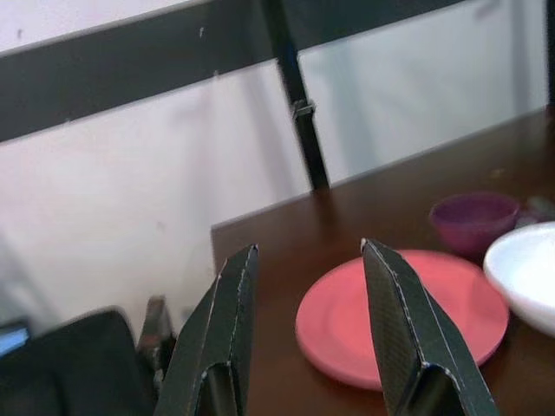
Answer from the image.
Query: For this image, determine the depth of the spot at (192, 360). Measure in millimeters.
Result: Roughly 66 millimeters.
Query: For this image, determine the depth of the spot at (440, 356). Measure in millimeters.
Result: Roughly 66 millimeters.
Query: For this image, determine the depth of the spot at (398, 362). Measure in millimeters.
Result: Roughly 75 millimeters.
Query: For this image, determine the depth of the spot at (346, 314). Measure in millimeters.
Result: Roughly 391 millimeters.
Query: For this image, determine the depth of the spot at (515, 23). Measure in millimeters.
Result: Roughly 1077 millimeters.
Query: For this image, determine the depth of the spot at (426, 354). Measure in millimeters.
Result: Roughly 67 millimeters.
